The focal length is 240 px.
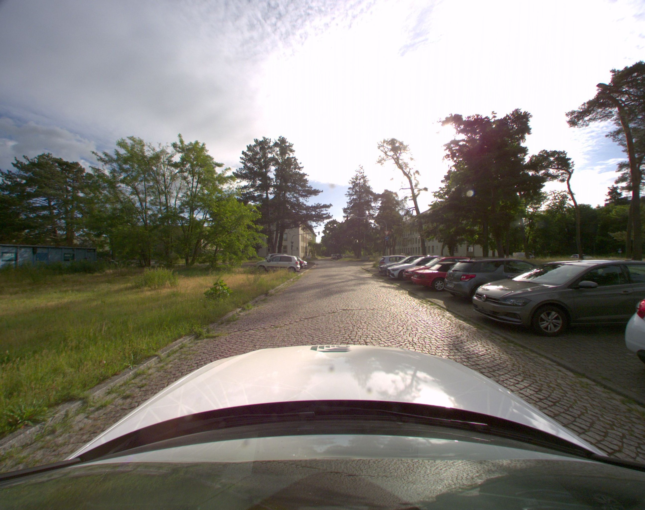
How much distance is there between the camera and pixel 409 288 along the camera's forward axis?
37.4 ft

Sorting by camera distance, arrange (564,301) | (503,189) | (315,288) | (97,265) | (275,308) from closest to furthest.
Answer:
1. (564,301)
2. (275,308)
3. (315,288)
4. (97,265)
5. (503,189)

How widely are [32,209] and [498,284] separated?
6141cm

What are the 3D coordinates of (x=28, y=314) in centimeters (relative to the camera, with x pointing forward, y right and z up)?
(599, -740, -150)

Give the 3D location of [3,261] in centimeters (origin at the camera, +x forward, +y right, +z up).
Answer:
(1271, -1705, -39)

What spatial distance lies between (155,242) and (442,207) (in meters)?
25.0

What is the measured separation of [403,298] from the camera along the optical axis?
8730mm

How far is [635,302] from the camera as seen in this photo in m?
3.34

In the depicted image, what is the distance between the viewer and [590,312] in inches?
185

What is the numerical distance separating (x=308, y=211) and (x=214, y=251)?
23080 millimetres

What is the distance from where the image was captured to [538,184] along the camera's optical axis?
1740cm

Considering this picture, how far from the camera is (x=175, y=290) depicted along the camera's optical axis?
864 cm

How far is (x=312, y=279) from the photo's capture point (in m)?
15.6

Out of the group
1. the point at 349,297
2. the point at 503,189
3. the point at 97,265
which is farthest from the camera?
the point at 503,189

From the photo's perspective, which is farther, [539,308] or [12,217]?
[12,217]

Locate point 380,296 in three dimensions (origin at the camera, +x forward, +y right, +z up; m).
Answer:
(8.99, 1.98, -1.59)

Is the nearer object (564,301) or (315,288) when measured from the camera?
(564,301)

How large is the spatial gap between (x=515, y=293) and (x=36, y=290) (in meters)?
15.9

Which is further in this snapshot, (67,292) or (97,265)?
(97,265)

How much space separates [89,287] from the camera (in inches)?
408

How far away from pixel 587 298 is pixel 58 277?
21508 mm

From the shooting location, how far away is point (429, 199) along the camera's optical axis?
36.7 metres

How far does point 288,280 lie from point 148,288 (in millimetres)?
6882
